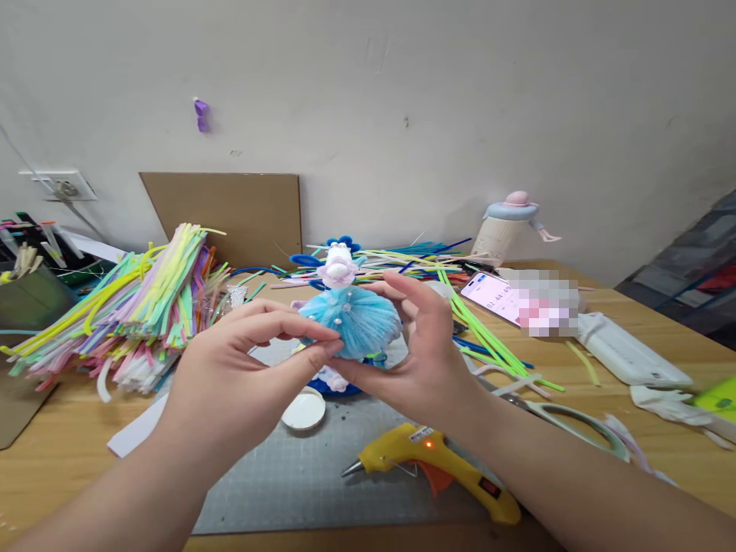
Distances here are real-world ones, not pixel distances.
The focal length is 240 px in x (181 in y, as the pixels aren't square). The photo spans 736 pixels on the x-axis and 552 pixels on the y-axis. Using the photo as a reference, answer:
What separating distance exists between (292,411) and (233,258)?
43.3 cm

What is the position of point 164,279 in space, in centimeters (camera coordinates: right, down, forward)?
(-33.1, 0.8, 34.3)

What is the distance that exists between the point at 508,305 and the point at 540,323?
5.5 cm

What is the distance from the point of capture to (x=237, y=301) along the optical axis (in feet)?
1.464

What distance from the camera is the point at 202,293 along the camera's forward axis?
0.398 m

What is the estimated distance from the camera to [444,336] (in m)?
0.159

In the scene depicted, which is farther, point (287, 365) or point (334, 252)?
point (334, 252)

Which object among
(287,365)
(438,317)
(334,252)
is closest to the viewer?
(287,365)

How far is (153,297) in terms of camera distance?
315mm

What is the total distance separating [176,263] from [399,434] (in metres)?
0.457

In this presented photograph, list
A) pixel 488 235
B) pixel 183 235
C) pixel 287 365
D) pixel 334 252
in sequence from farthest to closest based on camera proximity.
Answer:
pixel 488 235, pixel 183 235, pixel 334 252, pixel 287 365

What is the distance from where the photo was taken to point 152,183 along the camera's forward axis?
0.406 metres

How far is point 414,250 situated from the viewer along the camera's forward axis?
61.4 cm

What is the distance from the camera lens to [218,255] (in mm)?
522

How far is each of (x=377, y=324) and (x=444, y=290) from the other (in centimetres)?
35.3

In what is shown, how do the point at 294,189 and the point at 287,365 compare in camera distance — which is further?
the point at 294,189

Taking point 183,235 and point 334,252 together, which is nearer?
point 334,252

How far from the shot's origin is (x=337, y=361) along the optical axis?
0.172 metres

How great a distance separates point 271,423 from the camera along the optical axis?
11.3 cm

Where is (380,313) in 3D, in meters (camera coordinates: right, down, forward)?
(0.008, 0.035, 0.176)

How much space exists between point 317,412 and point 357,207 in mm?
484

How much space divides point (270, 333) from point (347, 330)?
0.052 metres

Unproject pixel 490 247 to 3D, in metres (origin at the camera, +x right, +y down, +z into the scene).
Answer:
(0.257, -0.083, 0.587)
